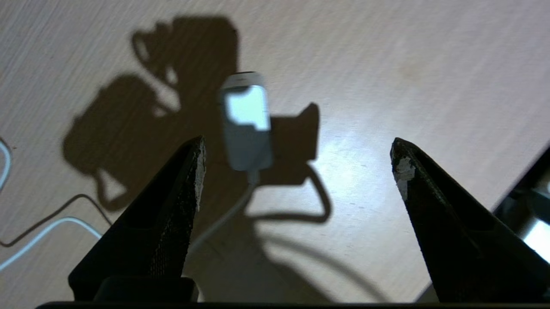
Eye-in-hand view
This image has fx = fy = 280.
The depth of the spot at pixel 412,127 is 9 in.
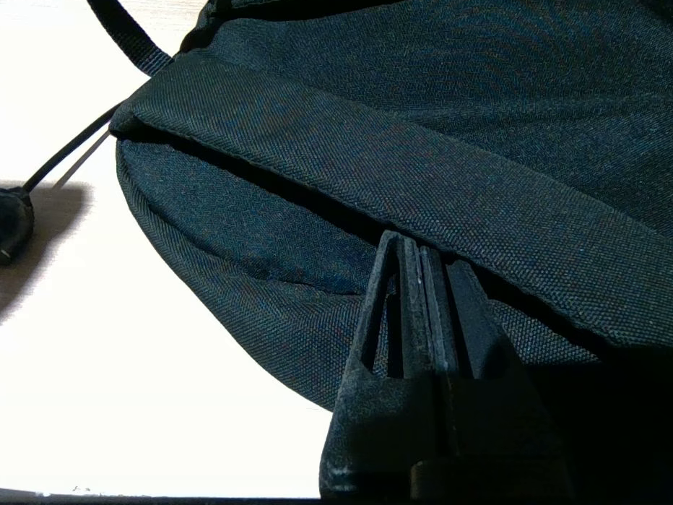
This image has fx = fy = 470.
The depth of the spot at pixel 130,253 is 10 in.
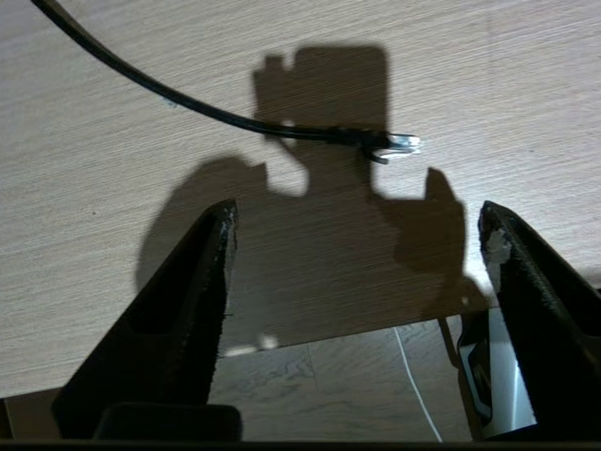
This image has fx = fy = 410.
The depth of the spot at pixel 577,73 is 7 in.
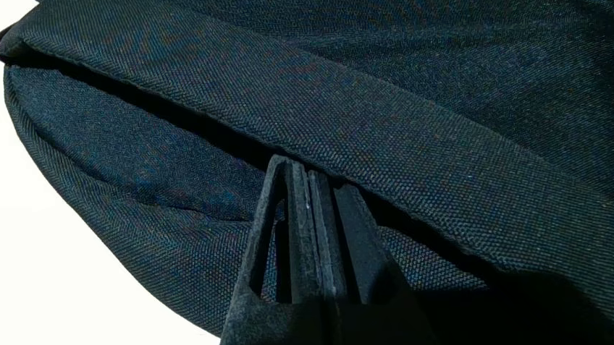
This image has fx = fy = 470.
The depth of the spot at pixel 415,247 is 5 in.
